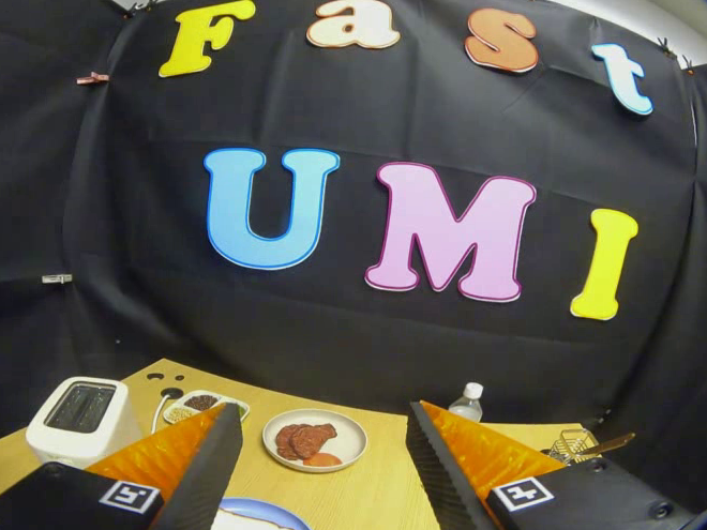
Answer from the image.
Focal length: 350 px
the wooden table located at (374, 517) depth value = 40cm
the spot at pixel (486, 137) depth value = 67cm
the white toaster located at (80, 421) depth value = 32cm
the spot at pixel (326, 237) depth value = 77cm
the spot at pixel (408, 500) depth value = 44cm
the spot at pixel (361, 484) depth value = 48cm
